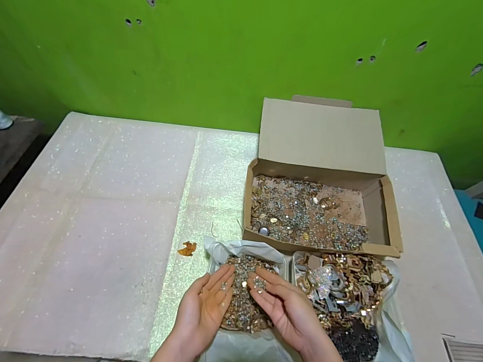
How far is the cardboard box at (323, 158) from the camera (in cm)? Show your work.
Edge pixels: (320, 98), (320, 251)
True span ~ 39.6 cm
Apparent span = 251 - 98 = 153 px
Focal length ~ 220 px
Distance = focal length * true span / apparent span = 220 * 39.6 / 153 = 56.9 cm
